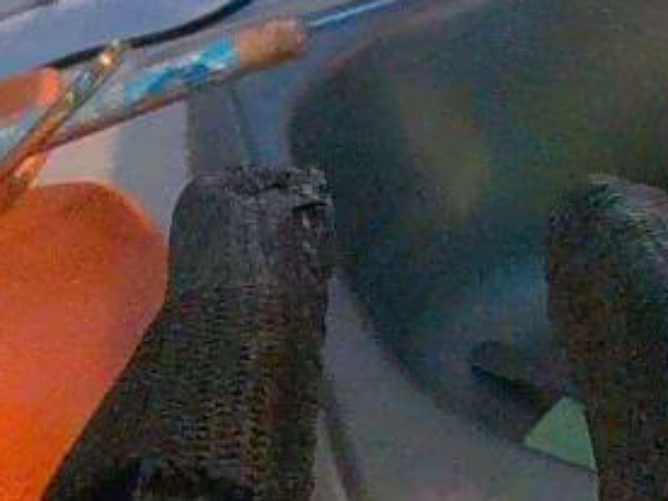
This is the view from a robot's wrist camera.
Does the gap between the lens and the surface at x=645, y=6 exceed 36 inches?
Nope
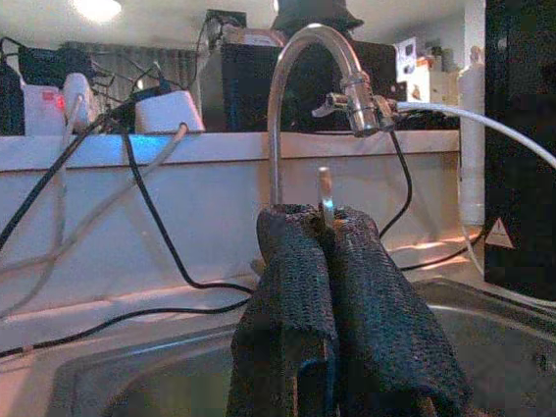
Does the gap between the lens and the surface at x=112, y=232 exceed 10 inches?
Yep
